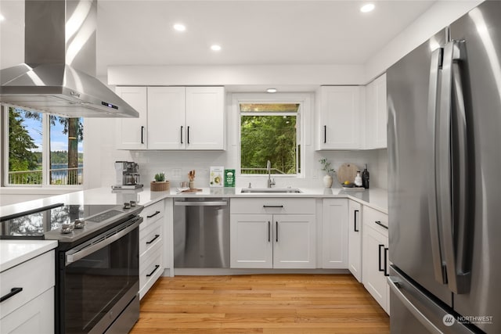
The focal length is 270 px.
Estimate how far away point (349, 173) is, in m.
3.627
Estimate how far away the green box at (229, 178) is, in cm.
366.2
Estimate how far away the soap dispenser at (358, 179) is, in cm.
345.5
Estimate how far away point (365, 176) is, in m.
3.523
